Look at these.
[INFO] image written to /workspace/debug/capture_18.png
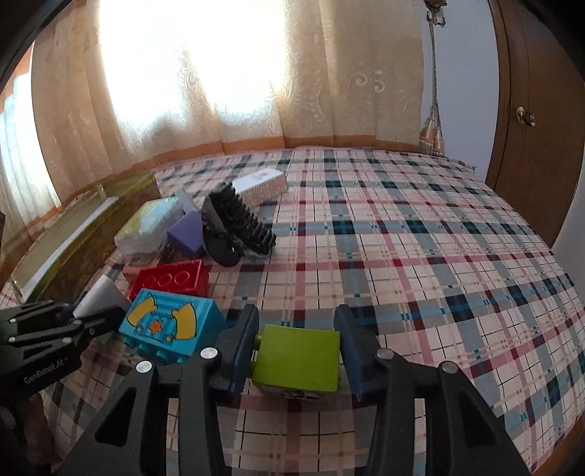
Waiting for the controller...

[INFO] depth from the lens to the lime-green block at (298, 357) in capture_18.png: 9.4 centimetres
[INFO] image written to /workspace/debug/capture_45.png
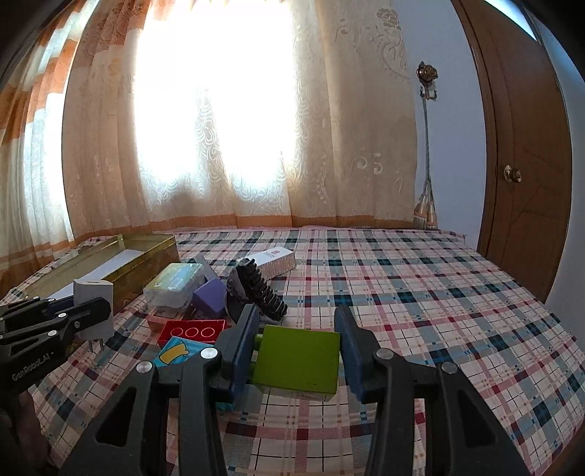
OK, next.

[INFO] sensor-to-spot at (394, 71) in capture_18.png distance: 31.7 centimetres
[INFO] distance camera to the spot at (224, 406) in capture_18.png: 10.2 centimetres
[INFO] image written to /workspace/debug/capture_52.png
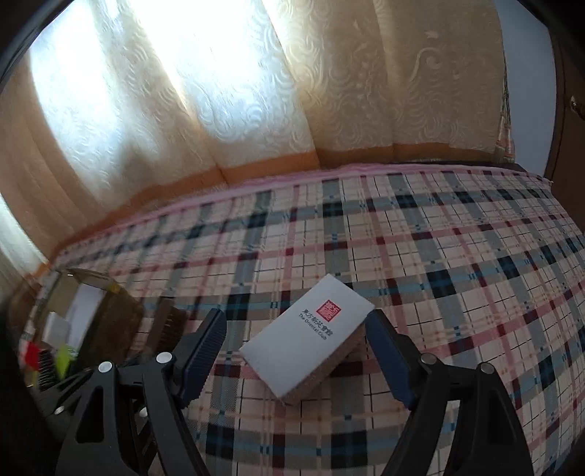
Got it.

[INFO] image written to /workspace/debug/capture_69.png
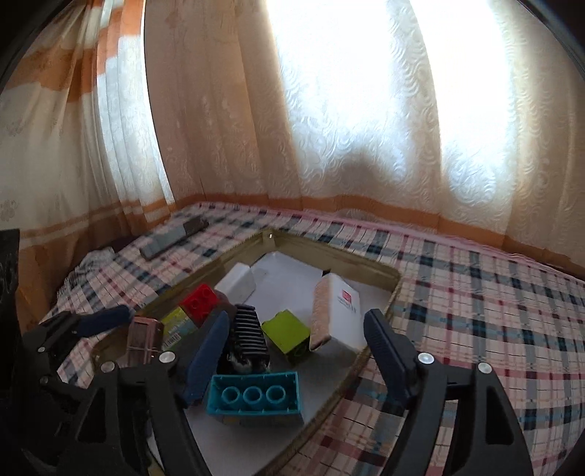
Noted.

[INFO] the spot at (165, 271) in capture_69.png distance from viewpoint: 33.3 centimetres
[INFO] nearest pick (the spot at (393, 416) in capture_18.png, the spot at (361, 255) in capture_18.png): the spot at (393, 416) in capture_18.png
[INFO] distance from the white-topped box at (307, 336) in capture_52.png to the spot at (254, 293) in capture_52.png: 7.5 centimetres
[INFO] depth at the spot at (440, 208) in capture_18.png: 24.5 centimetres
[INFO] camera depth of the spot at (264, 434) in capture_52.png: 10.5 centimetres
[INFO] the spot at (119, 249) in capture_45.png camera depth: 39.7 centimetres
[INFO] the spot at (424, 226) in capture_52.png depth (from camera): 19.3 centimetres
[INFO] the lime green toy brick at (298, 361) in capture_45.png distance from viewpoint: 9.1 centimetres
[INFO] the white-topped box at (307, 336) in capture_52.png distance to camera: 12.1 centimetres
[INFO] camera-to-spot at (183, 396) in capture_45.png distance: 5.2 centimetres
